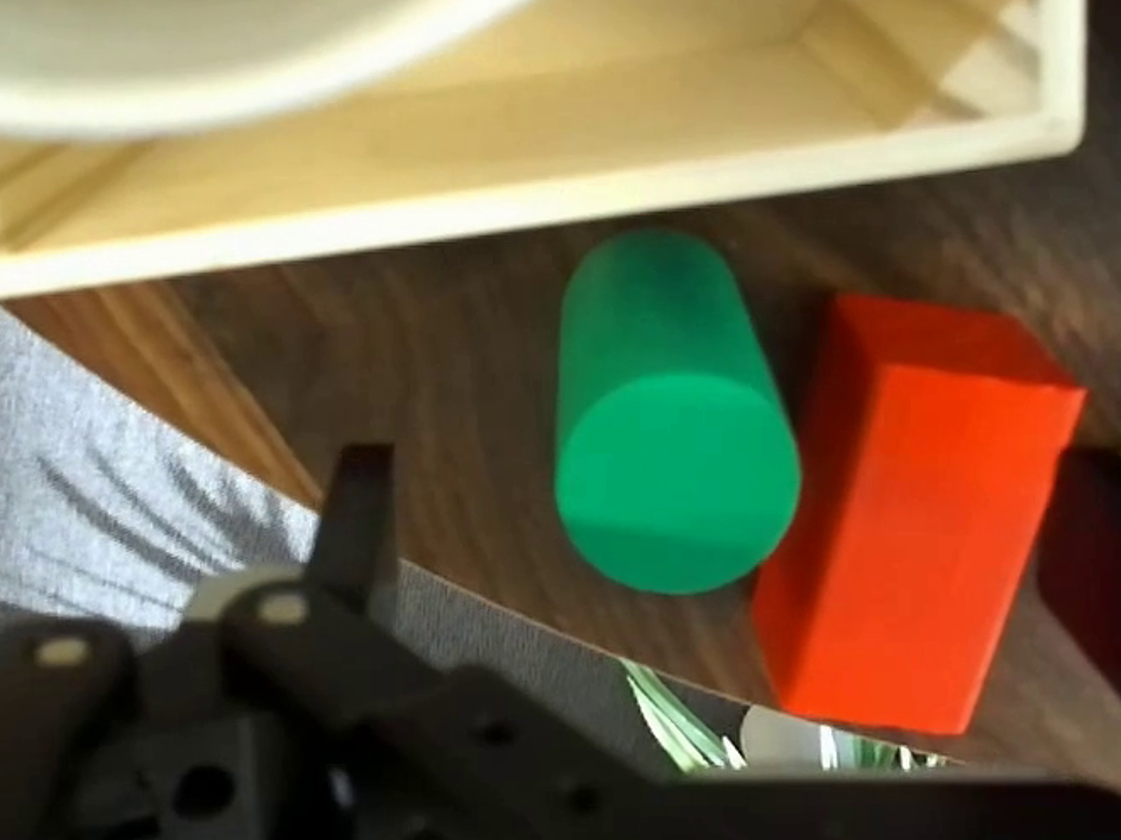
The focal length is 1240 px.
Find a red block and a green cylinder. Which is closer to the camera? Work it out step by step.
Red block: at (927, 510), depth ≈ 17.3 cm
Green cylinder: at (676, 478), depth ≈ 14.2 cm
Depths: 14.2 < 17.3
Closer: green cylinder
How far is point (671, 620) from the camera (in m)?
0.22
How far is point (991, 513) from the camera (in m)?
0.17
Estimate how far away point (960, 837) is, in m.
0.09
